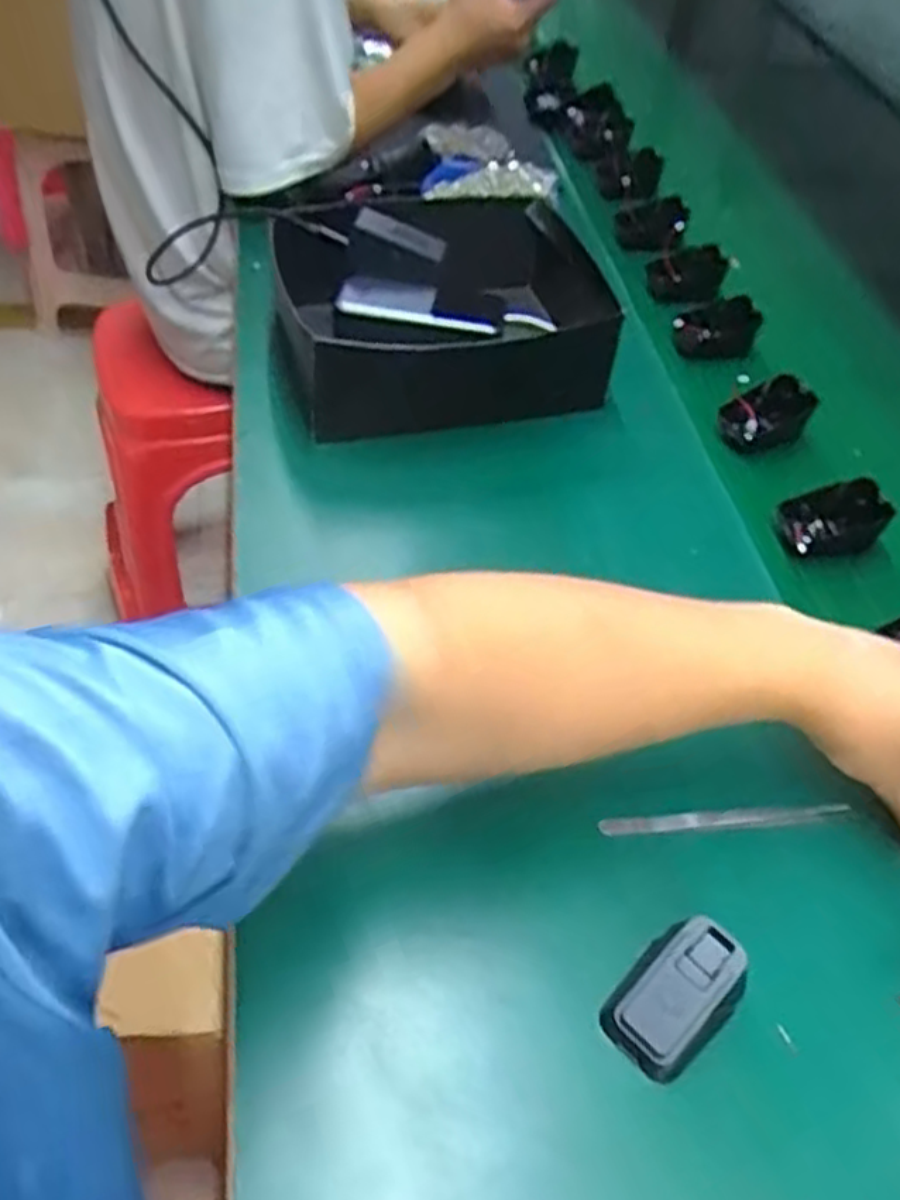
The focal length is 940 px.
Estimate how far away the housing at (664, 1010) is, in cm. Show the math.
Edges: (729, 933), (625, 1055)
True size parallel to the image plane ≈ 7.3 cm
Size in the image = √((729 - 625)² + (1055 - 933)²) = 160 px
Distance from the camera = focal length × true size / size in the image = 940 × 7.3 / 160 = 42.9 cm
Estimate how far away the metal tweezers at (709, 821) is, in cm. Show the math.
Edges: (597, 829), (849, 812)
True size parallel to the image plane ≈ 13.5 cm
Size in the image = √((849 - 597)² + (829 - 812)²) = 253 px
Distance from the camera = focal length × true size / size in the image = 940 × 13.5 / 253 = 50.2 cm
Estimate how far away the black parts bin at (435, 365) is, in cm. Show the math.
Edges: (279, 340), (618, 300)
True size parallel to the image plane ≈ 27.3 cm
Size in the image = √((618 - 279)² + (340 - 300)²) = 341 px
Distance from the camera = focal length × true size / size in the image = 940 × 27.3 / 341 = 75.3 cm
